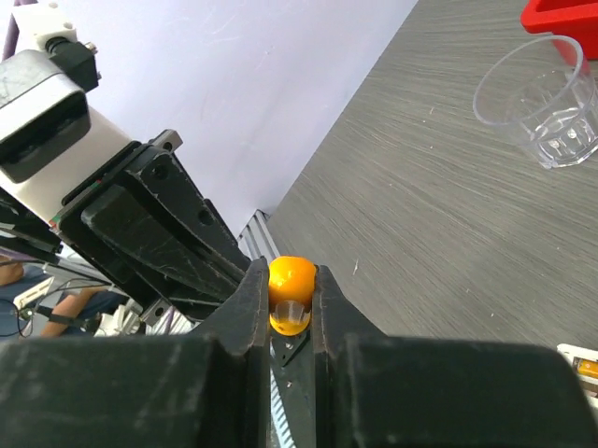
What is the Euclidean distance between the surface at (241, 345) and the surface at (447, 154)? Report lengths in cm.
Answer: It comes to 44.0 centimetres.
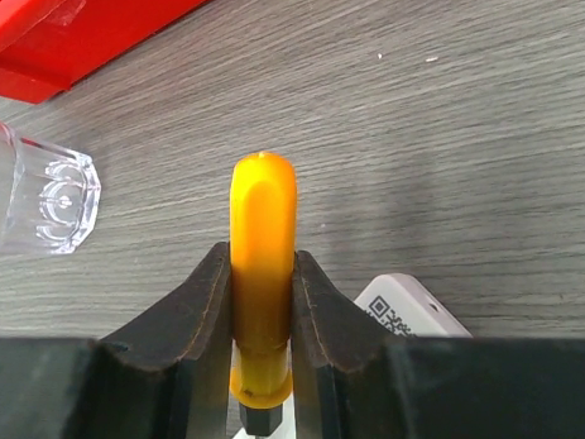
What is the Euclidean distance between the surface at (450, 29) and the surface at (245, 405)? Report lengths in cm.
Answer: It comes to 14.4 centimetres.
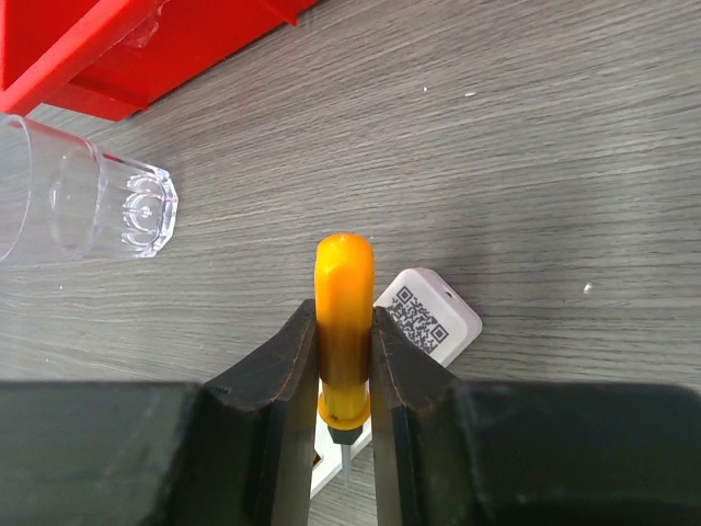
What is the Euclidean distance between the surface at (634, 151) and the surface at (378, 199)? Report lengths in cm.
Answer: It comes to 10.1 centimetres.
